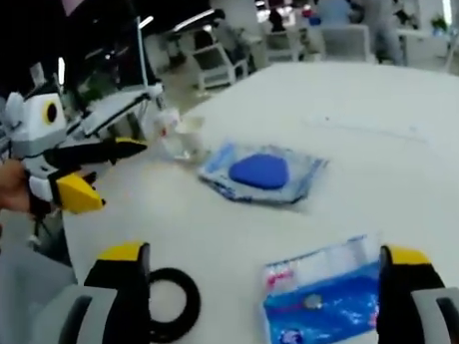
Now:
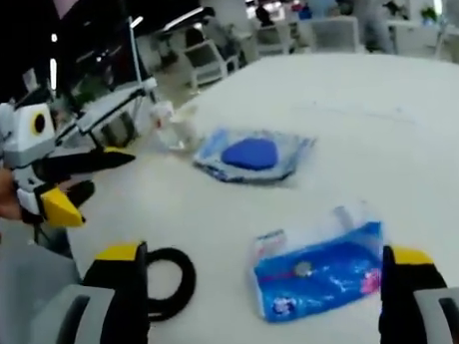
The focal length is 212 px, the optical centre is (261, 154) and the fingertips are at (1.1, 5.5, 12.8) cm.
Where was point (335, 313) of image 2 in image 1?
out of view
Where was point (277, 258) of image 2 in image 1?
[288, 294]
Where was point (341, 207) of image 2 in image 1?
[355, 240]
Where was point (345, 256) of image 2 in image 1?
[357, 290]
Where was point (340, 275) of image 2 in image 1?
[351, 308]
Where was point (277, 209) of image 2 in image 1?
[287, 235]
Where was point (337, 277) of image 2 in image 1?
[347, 310]
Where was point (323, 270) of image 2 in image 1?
[334, 304]
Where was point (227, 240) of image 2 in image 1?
[233, 265]
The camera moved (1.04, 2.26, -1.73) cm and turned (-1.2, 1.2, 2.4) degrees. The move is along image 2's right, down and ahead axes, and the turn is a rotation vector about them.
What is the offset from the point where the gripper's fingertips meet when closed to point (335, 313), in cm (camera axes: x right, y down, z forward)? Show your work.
Match in image 1: out of view, so can't triangulate
Estimated depth ≈ 14.9 cm
Right of the camera ≈ 7.1 cm
Down from the camera ≈ 15.1 cm
Offset = (right, down, depth) - fingertips = (7.1, 15.1, 14.9) - (1.1, 5.5, 12.8) = (6.0, 9.6, 2.1) cm
Between the fingers? no
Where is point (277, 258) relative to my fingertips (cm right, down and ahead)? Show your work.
Match in image 1: (288, 294)
Lens distortion: too large to triangulate
Estimated depth ≈ 17.1 cm
Right of the camera ≈ 1.5 cm
Down from the camera ≈ 9.2 cm
Offset = (right, down, depth) - fingertips = (1.5, 9.2, 17.1) - (1.1, 5.5, 12.8) = (0.4, 3.7, 4.3) cm
Between the fingers? no
